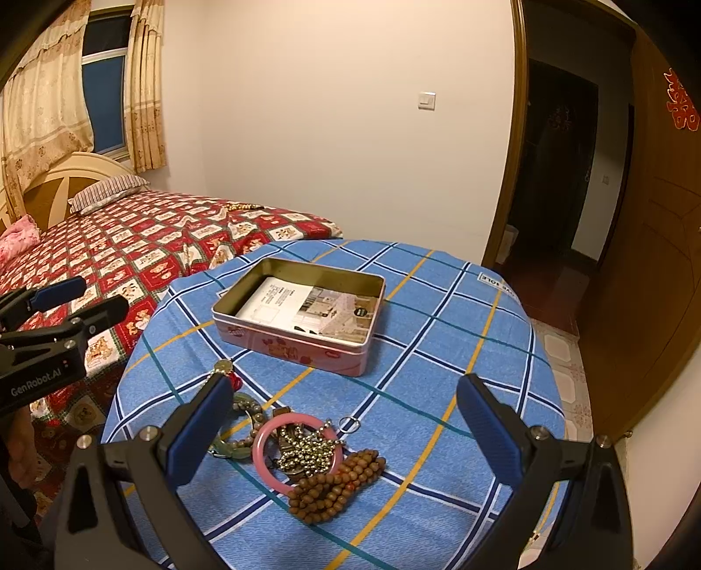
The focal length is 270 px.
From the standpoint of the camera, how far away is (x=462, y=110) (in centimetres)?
97.2

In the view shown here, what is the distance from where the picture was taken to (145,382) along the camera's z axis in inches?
9.51

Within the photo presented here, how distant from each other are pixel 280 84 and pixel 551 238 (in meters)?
2.867

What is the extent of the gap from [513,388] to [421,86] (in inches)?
55.33

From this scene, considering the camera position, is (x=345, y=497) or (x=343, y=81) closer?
(x=345, y=497)

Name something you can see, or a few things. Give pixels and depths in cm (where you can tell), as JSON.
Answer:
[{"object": "table", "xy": [438, 307], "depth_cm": 39.2}, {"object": "open tin box", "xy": [302, 307], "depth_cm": 38.9}, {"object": "metal ball chain", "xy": [309, 447]}, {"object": "pink bangle", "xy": [263, 456]}]

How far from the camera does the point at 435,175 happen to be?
4.027 ft

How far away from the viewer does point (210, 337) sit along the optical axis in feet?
1.068

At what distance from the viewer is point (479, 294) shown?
1.354 feet

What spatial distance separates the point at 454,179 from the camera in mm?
1189

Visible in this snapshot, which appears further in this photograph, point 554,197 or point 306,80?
point 554,197

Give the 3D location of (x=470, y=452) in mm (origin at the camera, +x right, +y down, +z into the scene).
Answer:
(124, 148, 206)

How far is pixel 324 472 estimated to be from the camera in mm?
194

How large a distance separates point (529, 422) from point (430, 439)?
4.66 inches

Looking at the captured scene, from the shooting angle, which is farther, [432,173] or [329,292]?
[432,173]

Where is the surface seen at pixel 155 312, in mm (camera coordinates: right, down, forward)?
(-289, 21, 343)

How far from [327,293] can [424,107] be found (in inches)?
48.51

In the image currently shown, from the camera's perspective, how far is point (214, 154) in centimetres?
192.2
